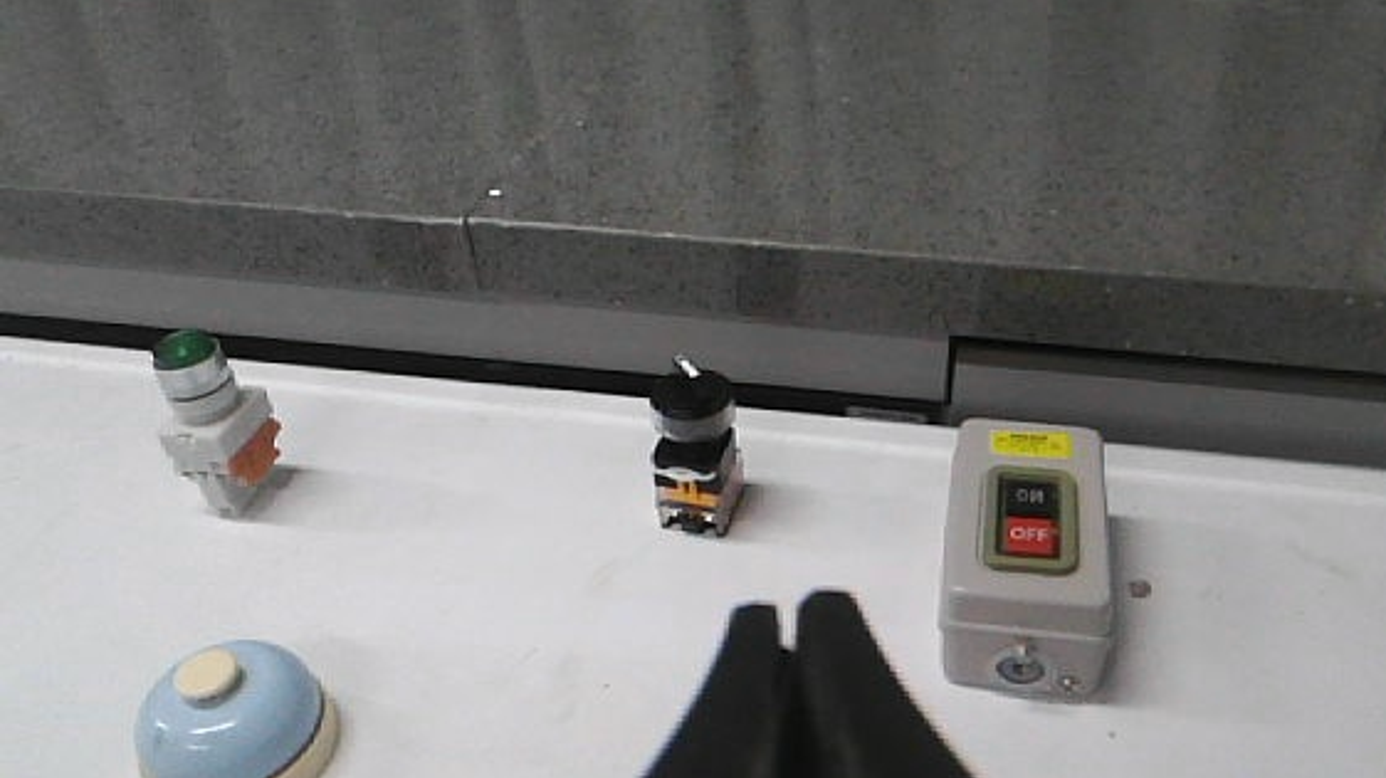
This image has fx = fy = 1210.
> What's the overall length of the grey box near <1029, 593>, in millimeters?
103 millimeters.
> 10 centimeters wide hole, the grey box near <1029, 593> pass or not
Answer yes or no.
Yes.
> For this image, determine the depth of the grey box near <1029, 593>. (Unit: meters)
0.404 meters.
